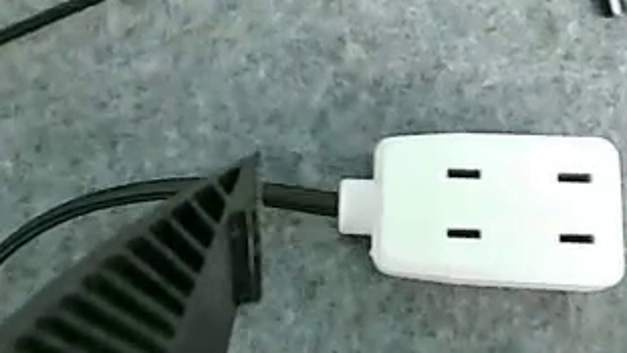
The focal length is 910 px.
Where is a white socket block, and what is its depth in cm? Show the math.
Pixel: (496, 208)
Edges: (339, 205), (621, 215)
Size in the image = √((621 - 339)² + (215 - 205)²) = 282 px
True size ≈ 5.7 cm
Distance from the camera = focal length · true size / size in the image = 910 · 5.7 / 282 = 18.4 cm
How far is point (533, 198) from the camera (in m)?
0.181
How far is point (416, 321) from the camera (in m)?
0.199
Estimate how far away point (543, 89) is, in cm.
20.2
